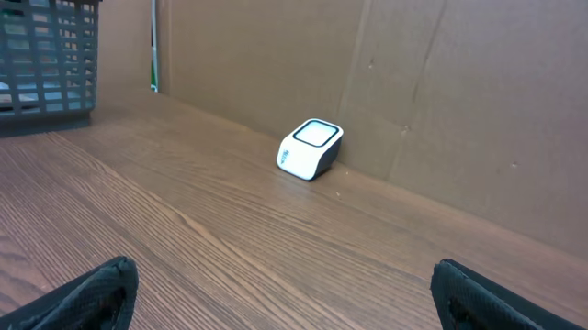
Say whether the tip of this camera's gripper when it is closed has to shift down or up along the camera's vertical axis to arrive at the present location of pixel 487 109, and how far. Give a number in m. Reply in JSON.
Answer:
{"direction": "up", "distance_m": 0.128}

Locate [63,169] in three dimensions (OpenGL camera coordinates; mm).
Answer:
(-364, -9, -473)

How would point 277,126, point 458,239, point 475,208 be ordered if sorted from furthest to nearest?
point 277,126 > point 475,208 > point 458,239

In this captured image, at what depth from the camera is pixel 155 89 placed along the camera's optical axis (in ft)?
3.582

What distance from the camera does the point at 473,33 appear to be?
490mm

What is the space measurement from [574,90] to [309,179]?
431 millimetres

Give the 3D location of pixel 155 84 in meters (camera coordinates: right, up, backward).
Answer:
(-0.501, 0.292, -1.096)

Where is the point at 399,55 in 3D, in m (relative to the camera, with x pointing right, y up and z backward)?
(0.204, 0.206, -0.562)

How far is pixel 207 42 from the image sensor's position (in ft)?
2.835

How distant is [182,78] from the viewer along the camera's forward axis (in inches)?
38.47

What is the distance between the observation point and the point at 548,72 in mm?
450

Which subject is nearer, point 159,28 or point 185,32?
point 185,32

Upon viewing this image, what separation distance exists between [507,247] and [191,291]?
48.5 cm

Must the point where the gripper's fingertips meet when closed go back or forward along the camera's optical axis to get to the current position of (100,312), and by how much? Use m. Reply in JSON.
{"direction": "back", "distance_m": 0.019}

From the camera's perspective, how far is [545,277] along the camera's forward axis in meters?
0.424

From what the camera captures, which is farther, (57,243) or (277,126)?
(277,126)

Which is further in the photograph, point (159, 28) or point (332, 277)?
point (159, 28)

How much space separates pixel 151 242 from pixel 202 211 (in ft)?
0.292

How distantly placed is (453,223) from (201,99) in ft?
2.520

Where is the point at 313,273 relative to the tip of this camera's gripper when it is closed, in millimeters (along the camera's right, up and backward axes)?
(27, -97, -262)

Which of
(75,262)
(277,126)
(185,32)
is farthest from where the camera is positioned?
(185,32)

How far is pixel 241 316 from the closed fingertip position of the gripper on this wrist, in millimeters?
231

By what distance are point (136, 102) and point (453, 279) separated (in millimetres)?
939

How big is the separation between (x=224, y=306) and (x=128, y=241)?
15.0cm

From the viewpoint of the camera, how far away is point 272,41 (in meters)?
0.719

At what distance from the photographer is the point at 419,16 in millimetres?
526

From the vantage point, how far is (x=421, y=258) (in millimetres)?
416
